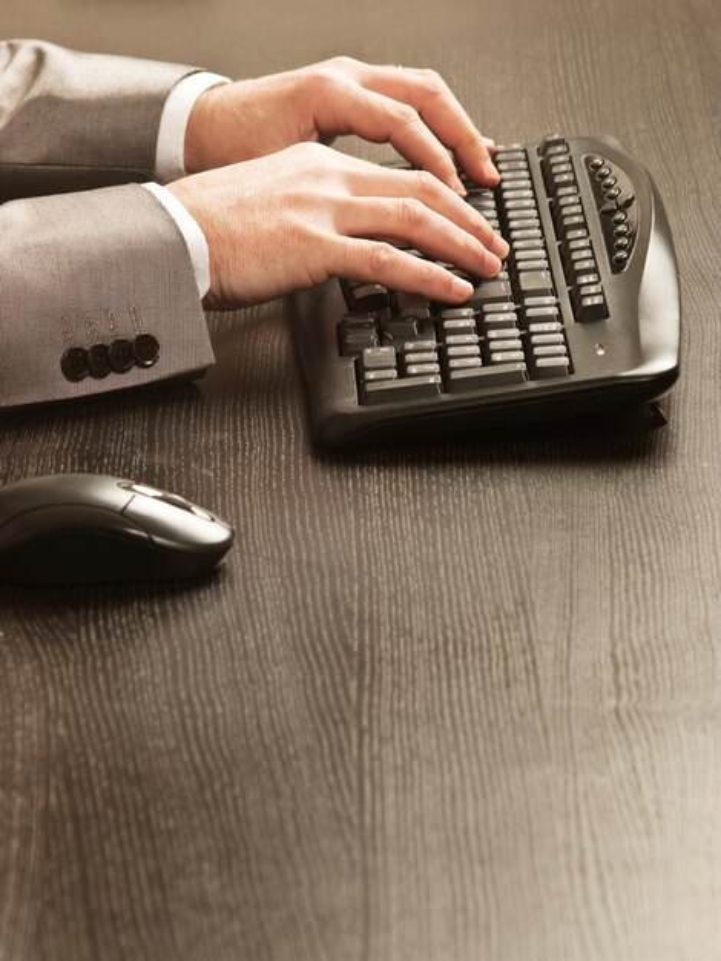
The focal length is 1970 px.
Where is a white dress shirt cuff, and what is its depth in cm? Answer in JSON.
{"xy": [187, 235], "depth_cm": 99.4}
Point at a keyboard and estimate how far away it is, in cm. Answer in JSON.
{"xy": [511, 320], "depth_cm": 96.5}
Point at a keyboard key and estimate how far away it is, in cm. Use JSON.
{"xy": [487, 376], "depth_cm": 93.7}
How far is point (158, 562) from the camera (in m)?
0.871
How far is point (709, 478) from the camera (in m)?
0.927
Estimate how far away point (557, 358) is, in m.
0.942
